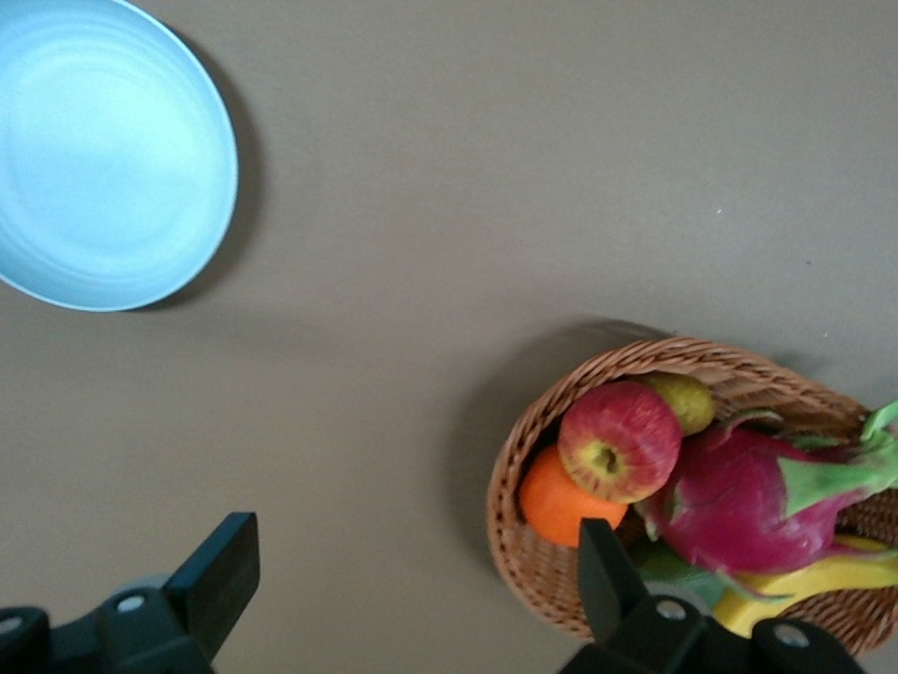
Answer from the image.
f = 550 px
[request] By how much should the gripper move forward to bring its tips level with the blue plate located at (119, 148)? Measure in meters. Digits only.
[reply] 0.210
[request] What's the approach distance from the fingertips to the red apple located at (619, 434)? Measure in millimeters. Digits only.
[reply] 148
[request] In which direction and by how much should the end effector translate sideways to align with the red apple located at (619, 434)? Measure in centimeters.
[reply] 10.5 to the right
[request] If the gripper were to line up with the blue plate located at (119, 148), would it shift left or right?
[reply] left
